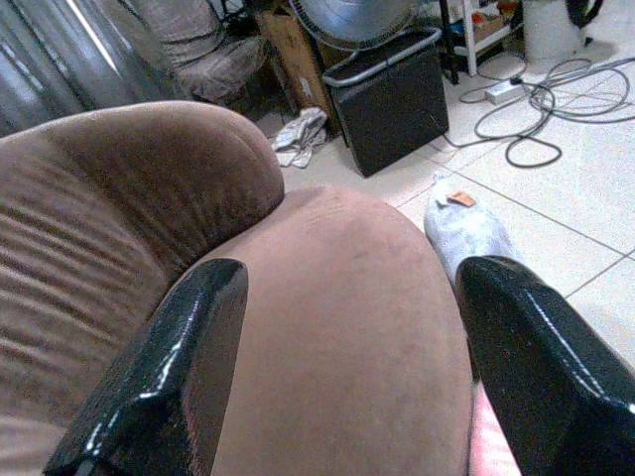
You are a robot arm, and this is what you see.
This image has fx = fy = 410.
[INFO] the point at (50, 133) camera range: 0.689 meters
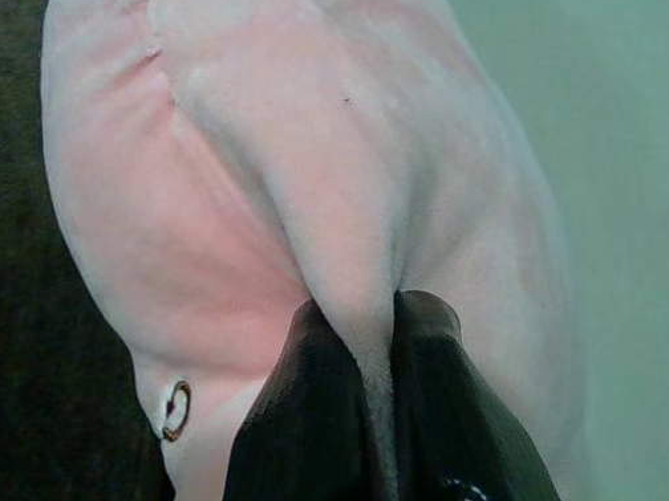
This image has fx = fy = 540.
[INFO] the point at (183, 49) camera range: 0.122 meters
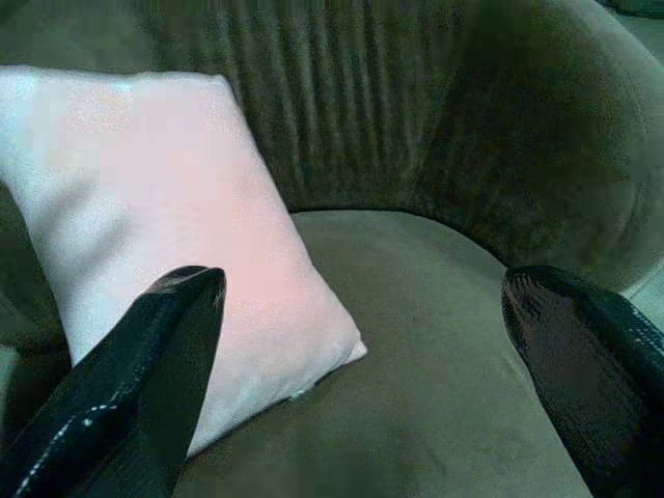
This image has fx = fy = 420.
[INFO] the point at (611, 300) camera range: 0.075 meters
